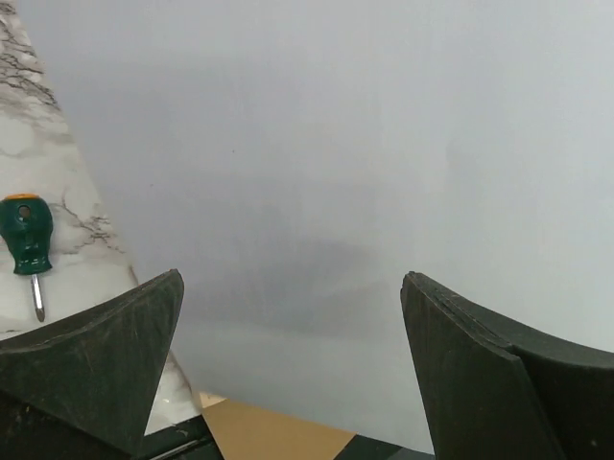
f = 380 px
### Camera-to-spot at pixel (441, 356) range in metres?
0.105 m

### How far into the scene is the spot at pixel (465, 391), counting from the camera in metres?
0.090 m

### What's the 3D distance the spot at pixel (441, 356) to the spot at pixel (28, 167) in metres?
0.345 m

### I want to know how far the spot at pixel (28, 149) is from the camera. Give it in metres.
0.305 m

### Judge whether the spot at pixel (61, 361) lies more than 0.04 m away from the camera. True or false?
true

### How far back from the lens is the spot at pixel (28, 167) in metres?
0.304 m

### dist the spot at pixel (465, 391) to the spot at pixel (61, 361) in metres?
0.090 m

